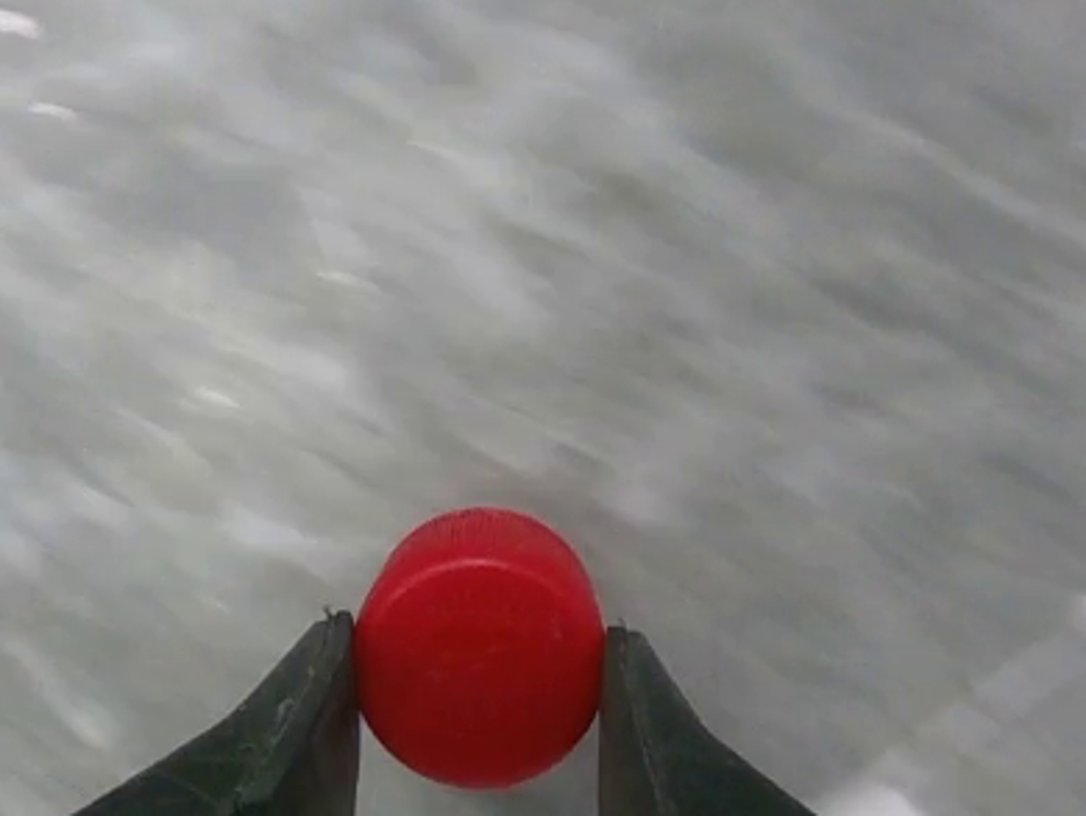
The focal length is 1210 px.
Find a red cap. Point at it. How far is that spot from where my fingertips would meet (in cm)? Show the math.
Where the fingertips would meet: at (481, 653), depth: about 14.9 cm
Red cap: at (477, 647), depth: about 13.6 cm
Ahead = object depth - fingertip depth = 13.6 - 14.9 = -1.3 cm
Right of the fingertips: about 0.0 cm
Down from the fingertips: about -0.2 cm
Distance = sqrt(ahead^2 + right^2 + down^2) = sqrt((-1.3)^2 + 0.0^2 + (-0.2)^2) = 1.3 cm
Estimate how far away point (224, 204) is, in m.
0.151
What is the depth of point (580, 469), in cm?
15.8
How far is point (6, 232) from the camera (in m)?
0.153
